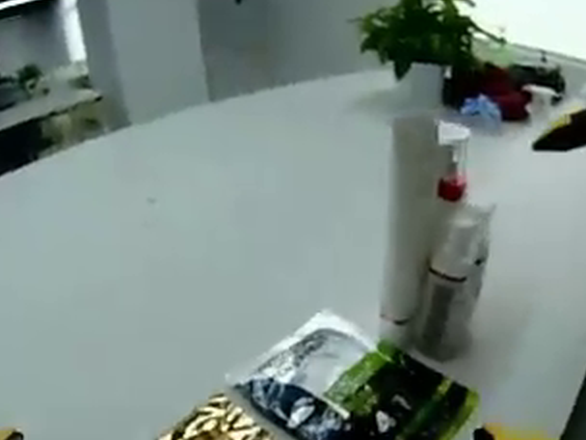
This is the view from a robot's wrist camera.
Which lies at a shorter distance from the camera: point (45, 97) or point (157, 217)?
Point (157, 217)
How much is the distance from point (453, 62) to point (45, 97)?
2.93 meters
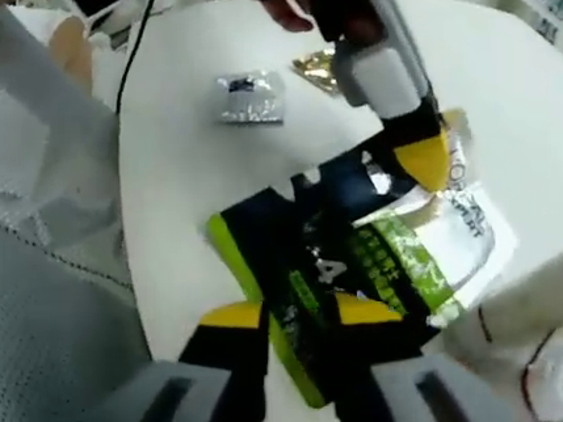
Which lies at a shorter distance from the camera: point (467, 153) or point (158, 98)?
Point (467, 153)
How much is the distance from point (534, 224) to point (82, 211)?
0.36 meters
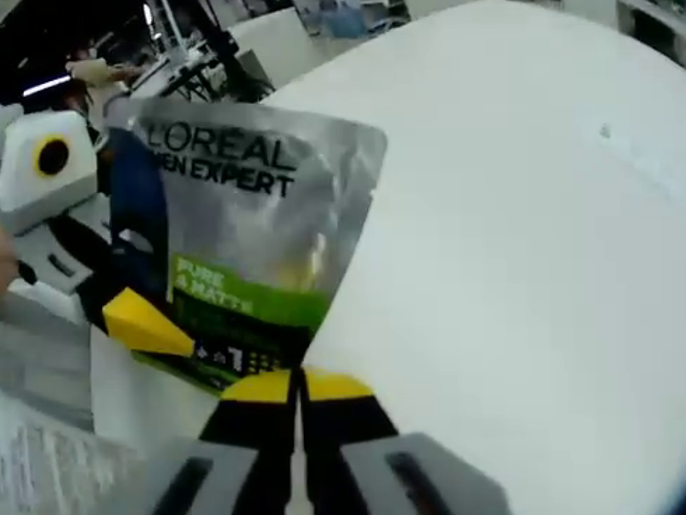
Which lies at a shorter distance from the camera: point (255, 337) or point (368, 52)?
Point (255, 337)
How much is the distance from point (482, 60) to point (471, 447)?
0.44 meters
